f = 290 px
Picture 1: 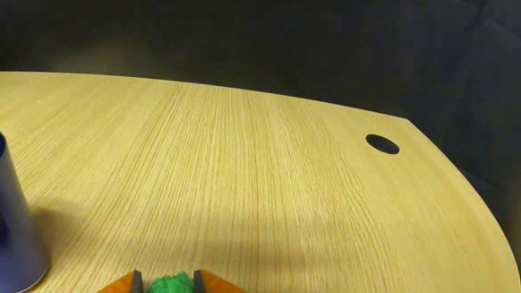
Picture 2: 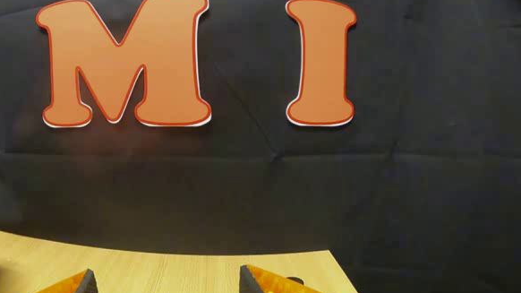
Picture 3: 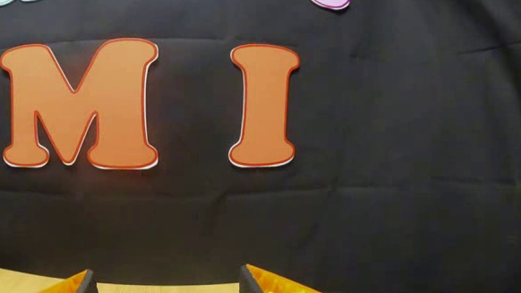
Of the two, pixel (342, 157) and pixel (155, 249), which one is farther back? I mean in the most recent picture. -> pixel (342, 157)
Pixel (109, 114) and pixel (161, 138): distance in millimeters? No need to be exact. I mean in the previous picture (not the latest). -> 120 millimeters
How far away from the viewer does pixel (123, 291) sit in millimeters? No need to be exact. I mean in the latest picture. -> 576 millimeters
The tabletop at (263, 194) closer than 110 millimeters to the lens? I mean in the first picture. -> no
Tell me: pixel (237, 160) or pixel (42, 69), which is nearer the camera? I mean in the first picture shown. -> pixel (237, 160)
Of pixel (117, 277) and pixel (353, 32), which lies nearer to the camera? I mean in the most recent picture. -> pixel (117, 277)
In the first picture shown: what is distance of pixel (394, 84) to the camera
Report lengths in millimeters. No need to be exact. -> 467 millimeters
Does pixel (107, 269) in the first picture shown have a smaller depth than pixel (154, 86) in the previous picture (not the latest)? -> yes
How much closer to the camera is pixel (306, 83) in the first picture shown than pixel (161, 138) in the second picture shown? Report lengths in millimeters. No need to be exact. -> 77 millimeters
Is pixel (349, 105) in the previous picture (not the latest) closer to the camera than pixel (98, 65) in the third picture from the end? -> no
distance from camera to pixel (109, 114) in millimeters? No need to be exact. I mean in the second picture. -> 502 millimeters
